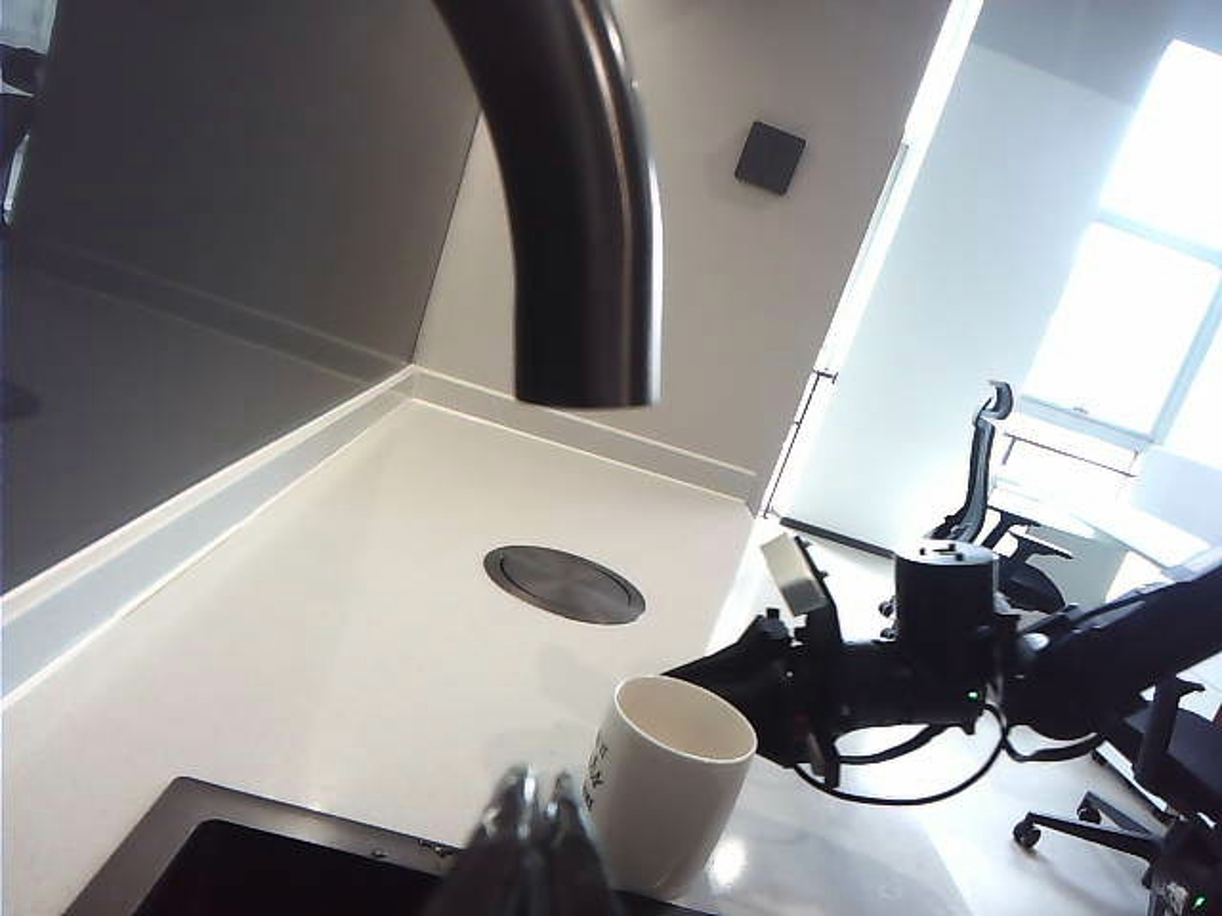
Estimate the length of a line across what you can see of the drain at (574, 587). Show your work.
Actual size: about 16.6 cm
Opposite edges: (485, 557), (642, 610)
Size in the image = sqrt((642 - 485)^2 + (610 - 557)^2) = 166 px
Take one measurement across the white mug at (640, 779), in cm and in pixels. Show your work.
Actual size: about 8.1 cm
Opposite edges: (590, 760), (729, 814)
Size in the image = sqrt((729 - 590)^2 + (814 - 760)^2) = 149 px
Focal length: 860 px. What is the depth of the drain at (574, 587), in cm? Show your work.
Depth = focal length * actual size / size in the image = 860 * 16.6 / 166 = 86.0 cm
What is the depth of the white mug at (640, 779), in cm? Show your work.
Depth = focal length * actual size / size in the image = 860 * 8.1 / 149 = 46.8 cm
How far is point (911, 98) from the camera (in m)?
1.298
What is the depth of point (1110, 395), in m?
4.550
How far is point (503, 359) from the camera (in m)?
1.362
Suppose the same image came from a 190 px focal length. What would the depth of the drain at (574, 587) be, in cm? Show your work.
Depth = focal length * actual size / size in the image = 190 * 16.6 / 166 = 19.0 cm
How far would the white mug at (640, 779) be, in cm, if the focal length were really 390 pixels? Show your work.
Depth = focal length * actual size / size in the image = 390 * 8.1 / 149 = 21.2 cm
